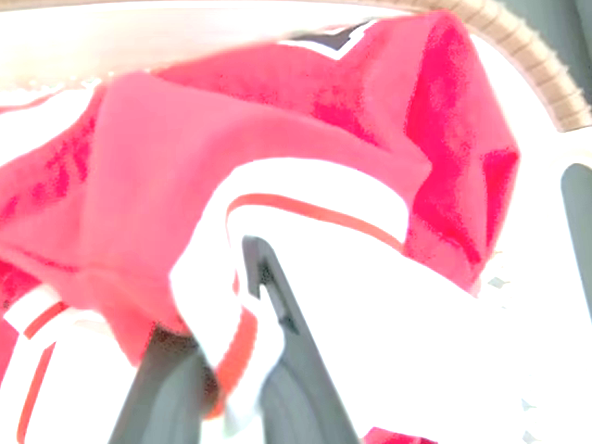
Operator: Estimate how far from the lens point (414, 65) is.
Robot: Depth: 18.4 cm.
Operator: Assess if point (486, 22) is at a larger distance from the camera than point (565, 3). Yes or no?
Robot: no
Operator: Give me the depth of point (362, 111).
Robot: Roughly 17.1 cm.
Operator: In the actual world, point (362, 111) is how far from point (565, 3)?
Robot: Close to 35.7 cm.
